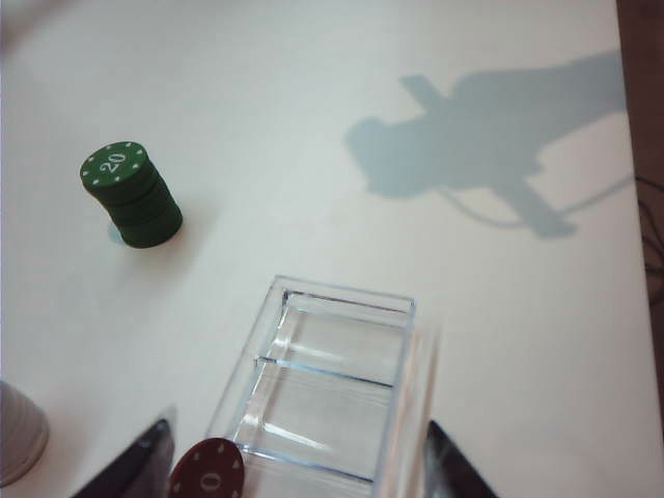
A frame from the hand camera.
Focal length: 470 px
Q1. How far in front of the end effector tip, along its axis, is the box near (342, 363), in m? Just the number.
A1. 0.116

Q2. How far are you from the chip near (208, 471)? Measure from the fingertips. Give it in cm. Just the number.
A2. 11.4

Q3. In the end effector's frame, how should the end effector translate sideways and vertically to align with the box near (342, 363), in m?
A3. 0.009 right; 0.087 down

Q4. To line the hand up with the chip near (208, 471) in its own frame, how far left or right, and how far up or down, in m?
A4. 0.044 left; 0.088 down

